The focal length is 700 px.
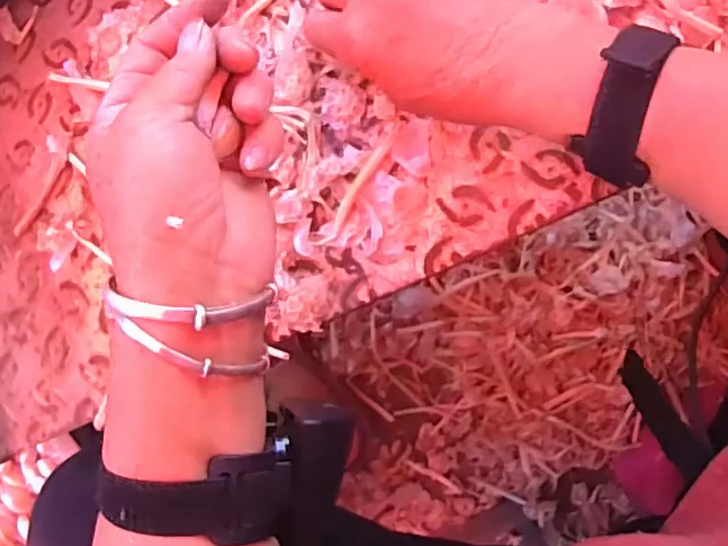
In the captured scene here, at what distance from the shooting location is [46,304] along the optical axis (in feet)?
1.359

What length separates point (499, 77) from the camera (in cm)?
27.7

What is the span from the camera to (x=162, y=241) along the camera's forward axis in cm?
22.3

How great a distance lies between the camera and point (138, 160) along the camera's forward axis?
22.2 centimetres

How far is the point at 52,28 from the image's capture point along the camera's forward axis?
0.404 m

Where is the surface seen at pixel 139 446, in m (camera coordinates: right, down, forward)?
(-0.081, 0.062, 0.234)

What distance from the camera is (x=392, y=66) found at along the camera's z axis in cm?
28.9

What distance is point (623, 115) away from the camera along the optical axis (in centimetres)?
24.9

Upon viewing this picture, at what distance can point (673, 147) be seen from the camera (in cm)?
24.1

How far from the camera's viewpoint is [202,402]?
0.240 meters
